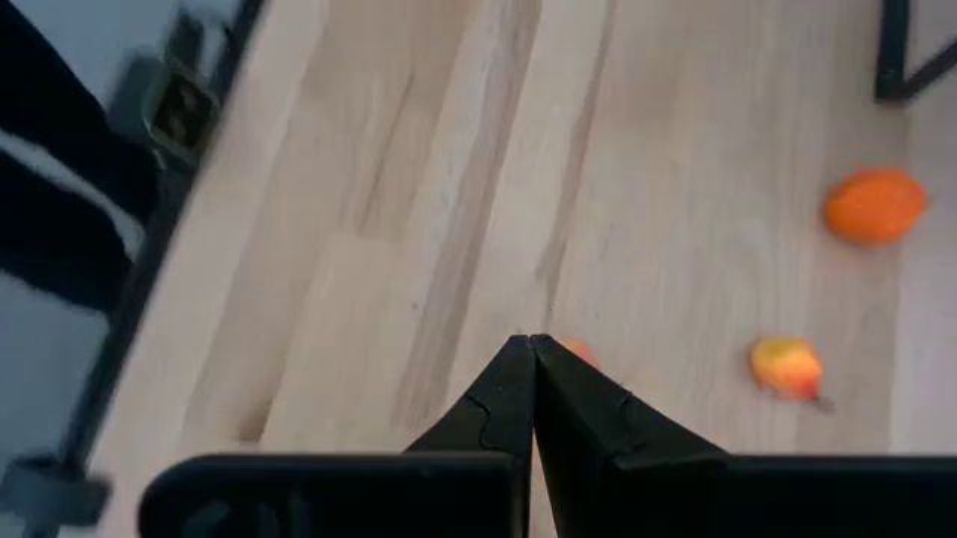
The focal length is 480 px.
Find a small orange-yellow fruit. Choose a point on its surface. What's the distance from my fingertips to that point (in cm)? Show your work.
Where the fingertips would meet: at (527, 354), depth ≈ 10.9 cm
Small orange-yellow fruit: at (785, 365), depth ≈ 24.0 cm
Ahead = object depth − fingertip depth = 24.0 − 10.9 = 13.1 cm
Right of the fingertips ≈ 14.2 cm
Down from the fingertips ≈ 2.8 cm
Distance = √(ahead² + right² + down²) = √(13.1² + 14.2² + 2.8²) = 19.5 cm
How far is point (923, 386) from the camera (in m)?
0.257
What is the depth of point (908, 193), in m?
0.252
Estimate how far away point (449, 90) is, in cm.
30.7
